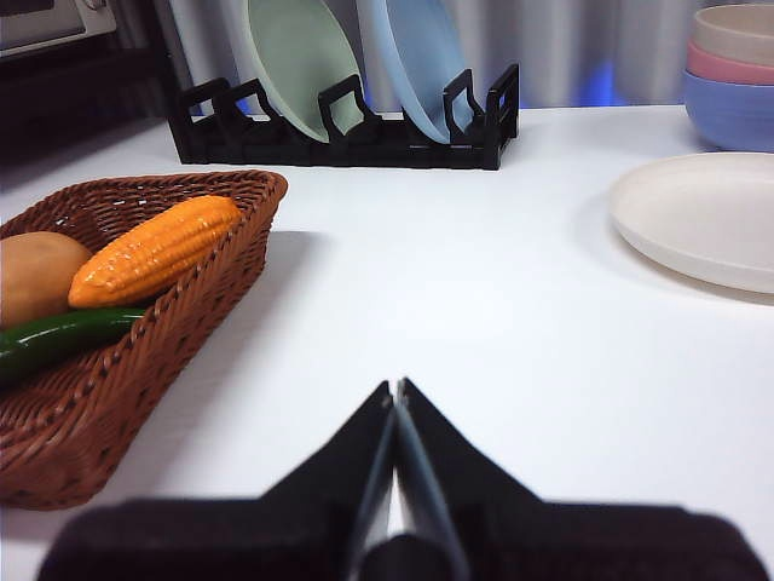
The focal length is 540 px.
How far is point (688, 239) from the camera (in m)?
0.376
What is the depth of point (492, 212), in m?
0.461
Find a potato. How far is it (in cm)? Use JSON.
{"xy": [35, 275], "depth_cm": 30.9}
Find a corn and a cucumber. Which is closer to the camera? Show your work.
Corn: at (156, 248), depth ≈ 33.8 cm
Cucumber: at (61, 337), depth ≈ 30.2 cm
Compare the depths: 30.2 < 33.8
Closer to the camera: cucumber
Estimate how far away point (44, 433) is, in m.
0.200
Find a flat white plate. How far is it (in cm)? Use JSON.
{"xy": [700, 218], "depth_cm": 39.7}
